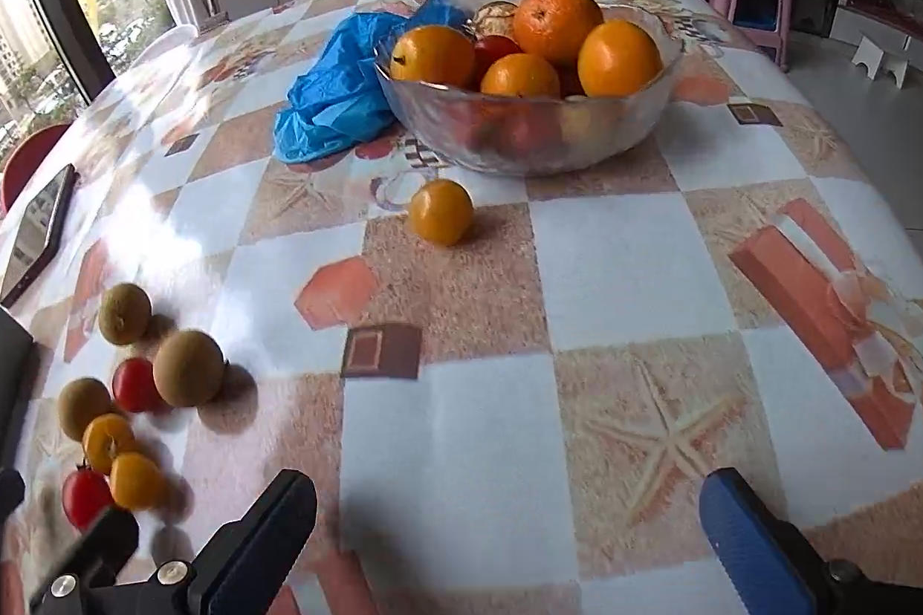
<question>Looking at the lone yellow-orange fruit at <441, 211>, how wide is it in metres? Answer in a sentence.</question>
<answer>The span of the lone yellow-orange fruit at <441, 211> from edge to edge is 0.02 metres.</answer>
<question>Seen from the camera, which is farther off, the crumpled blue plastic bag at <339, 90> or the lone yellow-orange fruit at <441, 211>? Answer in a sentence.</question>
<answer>In terms of distance to the camera, between the crumpled blue plastic bag at <339, 90> and the lone yellow-orange fruit at <441, 211> the larger belongs to the crumpled blue plastic bag.</answer>
